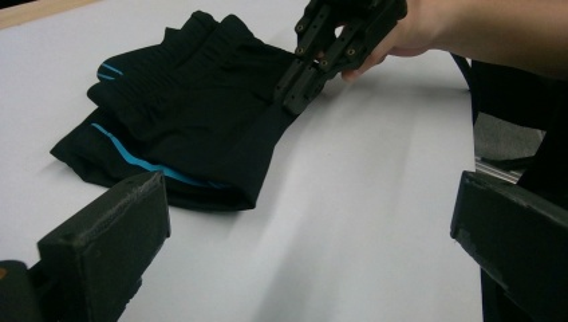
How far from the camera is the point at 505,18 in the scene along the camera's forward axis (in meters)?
0.29

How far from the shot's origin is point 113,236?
0.200 feet

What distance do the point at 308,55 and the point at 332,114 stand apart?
73mm

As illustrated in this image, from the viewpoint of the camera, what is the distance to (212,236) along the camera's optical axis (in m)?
0.19

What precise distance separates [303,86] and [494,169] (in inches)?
51.95

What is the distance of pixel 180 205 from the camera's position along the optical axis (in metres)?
0.20

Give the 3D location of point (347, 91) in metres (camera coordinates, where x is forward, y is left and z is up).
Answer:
(0.334, -0.073, 0.080)

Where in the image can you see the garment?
(181, 114)

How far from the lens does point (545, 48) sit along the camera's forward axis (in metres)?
0.31

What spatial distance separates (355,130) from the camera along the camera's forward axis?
0.29 metres

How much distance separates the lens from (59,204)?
0.622ft

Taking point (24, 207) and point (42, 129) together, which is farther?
point (42, 129)

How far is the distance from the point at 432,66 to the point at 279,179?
1.047 ft

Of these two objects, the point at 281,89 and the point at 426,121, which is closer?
the point at 281,89

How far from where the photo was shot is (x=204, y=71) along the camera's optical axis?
284 mm

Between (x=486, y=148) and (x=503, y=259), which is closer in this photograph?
(x=503, y=259)

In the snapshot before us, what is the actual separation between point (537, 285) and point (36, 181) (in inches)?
10.36

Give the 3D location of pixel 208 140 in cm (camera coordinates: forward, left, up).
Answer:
(23.4, 6.1, 1.7)
